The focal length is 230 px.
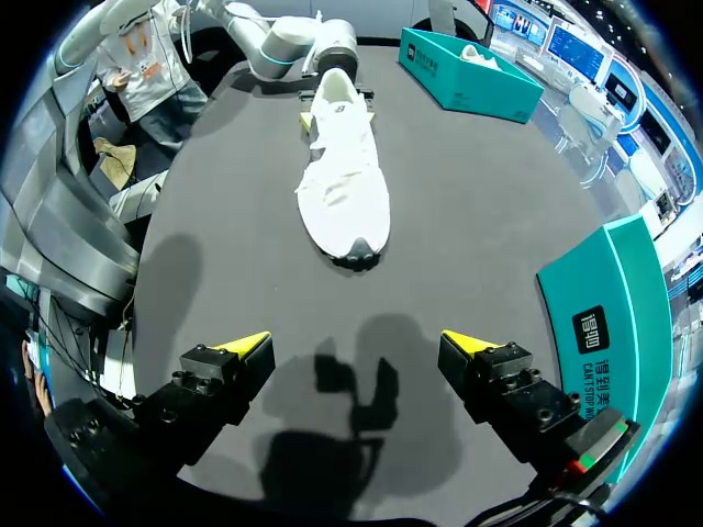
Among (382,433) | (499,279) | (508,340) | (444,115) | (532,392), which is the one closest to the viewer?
(532,392)

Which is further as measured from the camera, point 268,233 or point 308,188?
point 268,233

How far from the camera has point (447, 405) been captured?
200mm

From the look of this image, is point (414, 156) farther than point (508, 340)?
Yes

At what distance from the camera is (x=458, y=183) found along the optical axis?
1.094 ft

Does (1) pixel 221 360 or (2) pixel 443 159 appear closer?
(1) pixel 221 360

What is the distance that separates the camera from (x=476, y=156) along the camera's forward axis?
0.37 metres

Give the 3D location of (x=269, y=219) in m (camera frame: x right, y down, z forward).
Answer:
(-0.116, -0.045, 0.296)

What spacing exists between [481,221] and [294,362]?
0.31 m

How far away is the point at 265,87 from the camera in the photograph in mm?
487

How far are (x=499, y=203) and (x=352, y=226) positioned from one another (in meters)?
0.26

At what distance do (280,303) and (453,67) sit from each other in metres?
0.55

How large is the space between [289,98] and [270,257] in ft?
1.35

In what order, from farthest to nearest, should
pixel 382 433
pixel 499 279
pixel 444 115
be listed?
pixel 444 115, pixel 499 279, pixel 382 433

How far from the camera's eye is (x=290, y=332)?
235 mm

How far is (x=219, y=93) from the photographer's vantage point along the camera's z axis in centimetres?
49.7

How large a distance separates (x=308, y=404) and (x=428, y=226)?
26.0cm

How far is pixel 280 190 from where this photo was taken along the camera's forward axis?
0.32 metres

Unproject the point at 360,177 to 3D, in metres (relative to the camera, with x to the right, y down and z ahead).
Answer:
(0.005, -0.080, 0.238)

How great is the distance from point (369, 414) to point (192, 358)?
7.94 inches

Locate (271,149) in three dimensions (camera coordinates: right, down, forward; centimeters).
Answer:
(-14.7, -17.9, 35.9)

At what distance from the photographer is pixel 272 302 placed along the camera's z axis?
248mm

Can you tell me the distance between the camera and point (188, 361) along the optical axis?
0.194 ft
